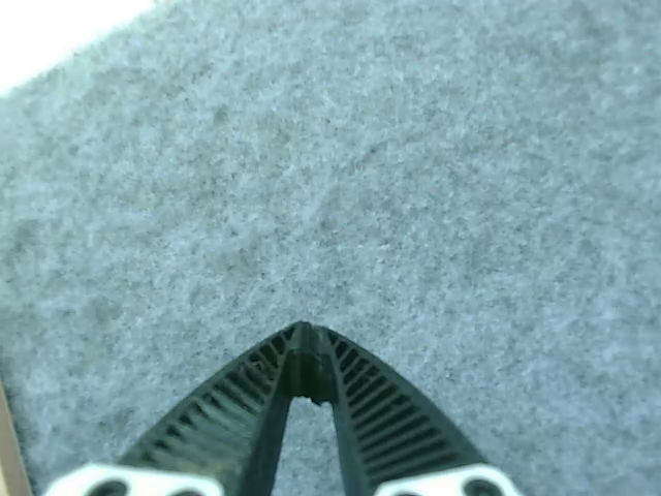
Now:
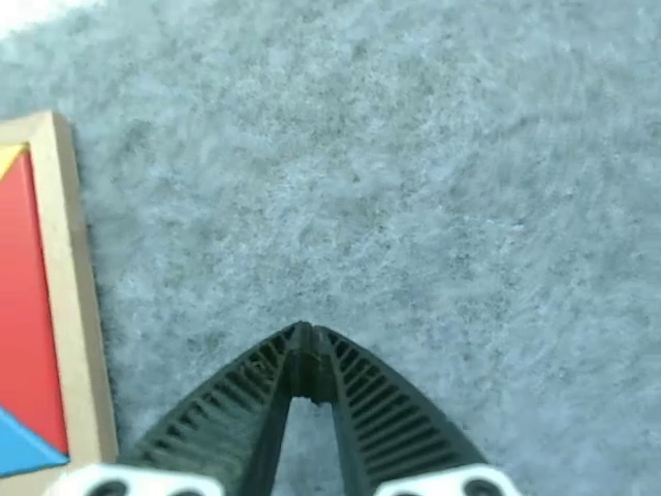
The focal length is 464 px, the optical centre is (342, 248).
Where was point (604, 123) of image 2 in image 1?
[441, 137]
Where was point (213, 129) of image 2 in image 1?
[93, 215]
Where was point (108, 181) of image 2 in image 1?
[3, 285]
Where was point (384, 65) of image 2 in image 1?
[240, 125]
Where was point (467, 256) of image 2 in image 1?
[345, 283]
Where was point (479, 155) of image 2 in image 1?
[339, 188]
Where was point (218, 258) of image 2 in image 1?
[116, 337]
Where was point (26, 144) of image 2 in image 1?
out of view
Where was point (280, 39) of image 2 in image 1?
[143, 120]
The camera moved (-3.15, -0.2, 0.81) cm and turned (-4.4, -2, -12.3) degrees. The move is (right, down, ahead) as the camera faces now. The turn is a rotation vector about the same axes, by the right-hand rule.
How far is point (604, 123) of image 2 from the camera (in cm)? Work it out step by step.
Match in image 1: (441, 137)
Lens distortion: small
With the camera's turn undone = (441, 137) rotated by (4.4, 2, 12.3) degrees = (486, 124)
Shift in x = 486 - 604 = -118 px
Pixels from centre = 486 - 342 = 144 px
Depth = (focal length * move right - pixels from centre * move ahead) / shift = (464 * (-3.15) - 144 * 0.81) / (-118) = (-1461.6 - 116.64) / (-118) = -1578.24 / (-118) = 13.4 cm
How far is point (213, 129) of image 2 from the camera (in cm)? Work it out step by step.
Match in image 1: (93, 215)
Lens distortion: small
With the camera's turn undone = (93, 215) rotated by (4.4, 2, 12.3) degrees = (127, 130)
Shift in x = 127 - 213 = -86 px
Pixels from centre = 127 - 342 = -215 px
Depth = (focal length * move right - pixels from centre * move ahead) / shift = (464 * (-3.15) - (-215) * 0.81) / (-86) = (-1461.6 - (-174.15)) / (-86) = -1287.45 / (-86) = 15.0 cm
